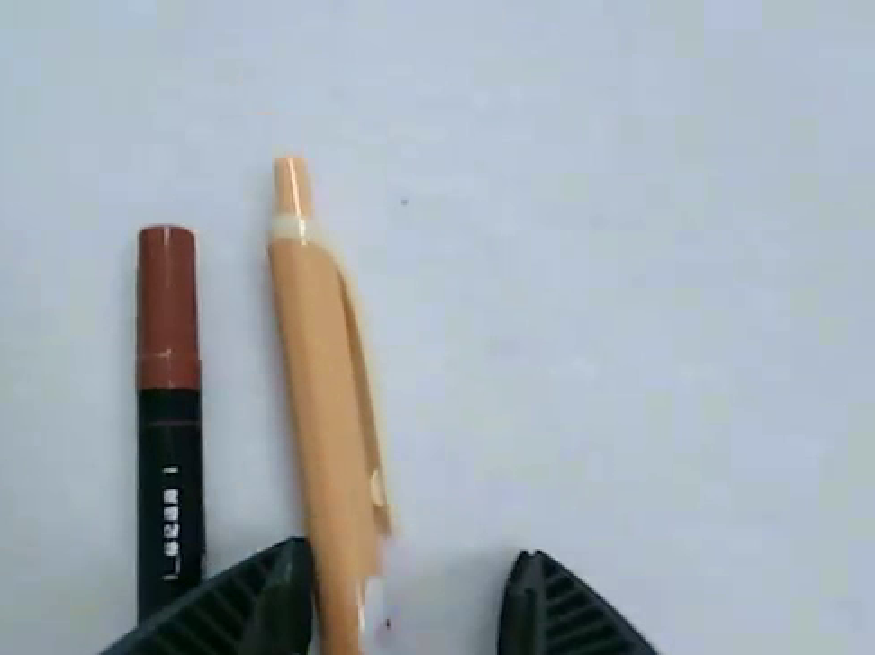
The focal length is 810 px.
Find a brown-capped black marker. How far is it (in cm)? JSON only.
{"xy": [168, 434], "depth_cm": 14.0}
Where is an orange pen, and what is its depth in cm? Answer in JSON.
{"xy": [335, 468], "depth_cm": 14.0}
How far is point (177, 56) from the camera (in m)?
0.150
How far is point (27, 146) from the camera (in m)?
0.150
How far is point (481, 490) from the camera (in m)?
0.149
